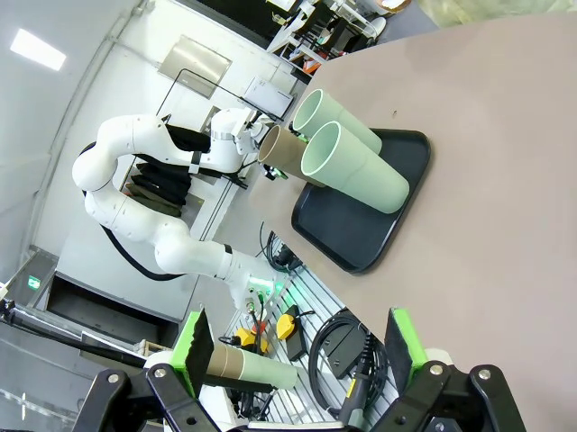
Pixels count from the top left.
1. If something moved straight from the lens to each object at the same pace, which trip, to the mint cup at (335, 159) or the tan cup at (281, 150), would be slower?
the tan cup
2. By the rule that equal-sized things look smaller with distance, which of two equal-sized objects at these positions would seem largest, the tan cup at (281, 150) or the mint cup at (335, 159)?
the mint cup
